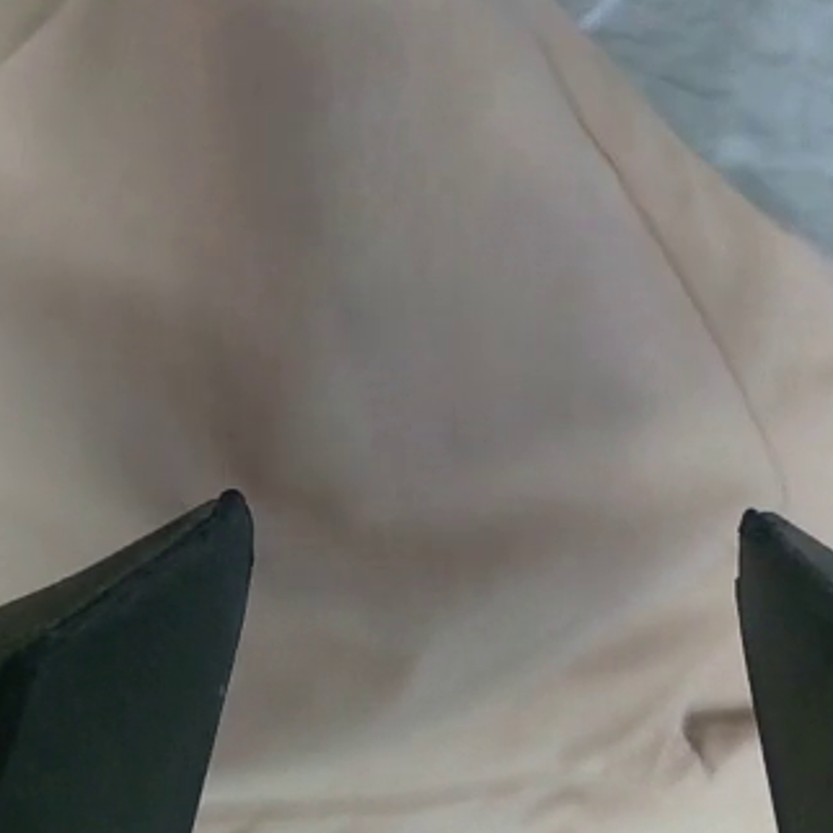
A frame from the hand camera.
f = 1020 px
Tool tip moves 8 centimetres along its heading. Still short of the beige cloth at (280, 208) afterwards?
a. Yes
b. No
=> b
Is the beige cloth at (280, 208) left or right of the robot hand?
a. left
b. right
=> a
